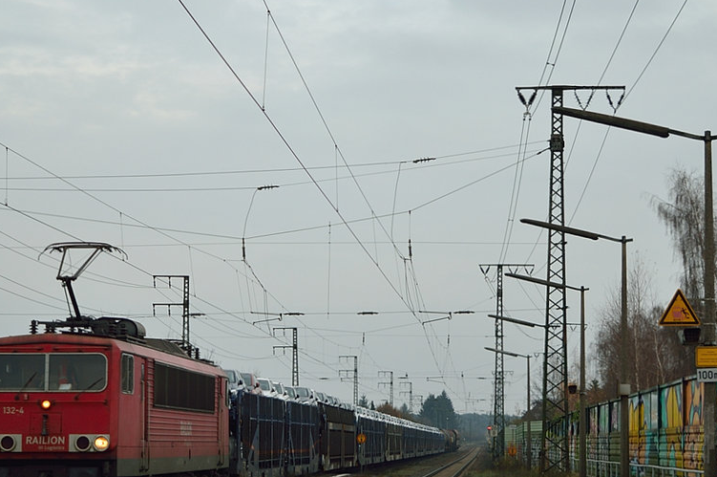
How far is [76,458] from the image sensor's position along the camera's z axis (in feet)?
70.3

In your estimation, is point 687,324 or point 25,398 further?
point 25,398

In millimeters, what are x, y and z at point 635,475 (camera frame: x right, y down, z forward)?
(7147, 6128, 31689)

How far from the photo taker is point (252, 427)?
36.1 metres

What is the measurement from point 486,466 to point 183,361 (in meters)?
50.1

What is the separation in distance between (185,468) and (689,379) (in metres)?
11.1

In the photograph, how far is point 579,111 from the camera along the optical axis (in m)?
20.5

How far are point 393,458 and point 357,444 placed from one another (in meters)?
18.3

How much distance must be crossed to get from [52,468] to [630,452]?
19414 millimetres

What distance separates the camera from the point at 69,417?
2171cm

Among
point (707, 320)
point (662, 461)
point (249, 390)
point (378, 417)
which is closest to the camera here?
point (707, 320)

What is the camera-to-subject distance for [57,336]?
2230cm

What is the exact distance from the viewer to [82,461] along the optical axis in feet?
70.4

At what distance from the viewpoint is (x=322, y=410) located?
5036 centimetres

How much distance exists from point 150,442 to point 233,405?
949 centimetres

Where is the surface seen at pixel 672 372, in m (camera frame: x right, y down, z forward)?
(17.29, 7.39, 67.97)

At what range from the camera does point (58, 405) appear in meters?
21.8

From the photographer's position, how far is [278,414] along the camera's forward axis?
40.8m

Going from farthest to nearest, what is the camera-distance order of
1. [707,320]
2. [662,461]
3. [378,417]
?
[378,417] → [662,461] → [707,320]

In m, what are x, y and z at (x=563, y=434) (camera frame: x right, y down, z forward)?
(7.15, 6.84, 42.69)

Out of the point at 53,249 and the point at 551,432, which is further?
the point at 551,432

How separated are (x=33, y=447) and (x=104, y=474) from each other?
1410 mm

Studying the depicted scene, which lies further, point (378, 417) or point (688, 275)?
point (378, 417)
